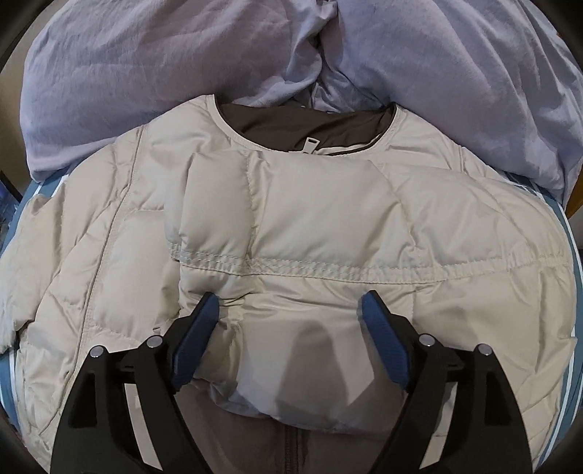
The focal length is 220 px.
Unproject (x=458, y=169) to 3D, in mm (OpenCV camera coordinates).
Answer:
(162, -65, 166)

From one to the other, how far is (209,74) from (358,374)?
284mm

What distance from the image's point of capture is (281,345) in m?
0.104

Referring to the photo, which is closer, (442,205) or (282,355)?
(282,355)

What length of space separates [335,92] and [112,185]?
257 millimetres

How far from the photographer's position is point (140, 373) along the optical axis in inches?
2.07

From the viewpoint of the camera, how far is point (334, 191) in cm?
12.8

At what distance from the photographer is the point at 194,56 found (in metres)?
0.158

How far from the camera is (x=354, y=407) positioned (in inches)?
3.53

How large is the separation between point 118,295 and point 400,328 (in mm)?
160

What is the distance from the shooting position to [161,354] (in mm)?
67

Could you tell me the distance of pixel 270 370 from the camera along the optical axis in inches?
3.89

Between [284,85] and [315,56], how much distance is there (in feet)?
0.166

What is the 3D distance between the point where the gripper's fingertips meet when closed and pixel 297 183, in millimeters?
68

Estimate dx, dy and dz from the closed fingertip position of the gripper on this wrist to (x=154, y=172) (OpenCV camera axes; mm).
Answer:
(-117, -92, 33)

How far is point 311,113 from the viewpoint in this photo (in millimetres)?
200

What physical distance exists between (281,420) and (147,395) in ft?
0.256

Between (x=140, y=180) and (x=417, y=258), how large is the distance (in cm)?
22.0

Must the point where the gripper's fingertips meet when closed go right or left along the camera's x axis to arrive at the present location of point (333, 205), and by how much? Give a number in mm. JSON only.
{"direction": "right", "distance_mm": 23}

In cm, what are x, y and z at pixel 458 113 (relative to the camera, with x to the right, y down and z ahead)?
(18.2, -13.4, 16.4)

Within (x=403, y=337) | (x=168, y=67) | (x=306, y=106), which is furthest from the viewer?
(x=306, y=106)

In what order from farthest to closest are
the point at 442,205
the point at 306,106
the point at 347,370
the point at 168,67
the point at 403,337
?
1. the point at 306,106
2. the point at 168,67
3. the point at 442,205
4. the point at 347,370
5. the point at 403,337

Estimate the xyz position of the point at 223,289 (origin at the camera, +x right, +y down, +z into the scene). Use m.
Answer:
(-0.036, 0.028, 0.116)

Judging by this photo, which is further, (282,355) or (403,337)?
(282,355)

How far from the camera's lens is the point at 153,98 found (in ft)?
0.606

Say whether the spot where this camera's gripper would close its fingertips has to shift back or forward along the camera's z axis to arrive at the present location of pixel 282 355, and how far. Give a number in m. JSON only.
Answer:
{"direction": "back", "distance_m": 0.028}
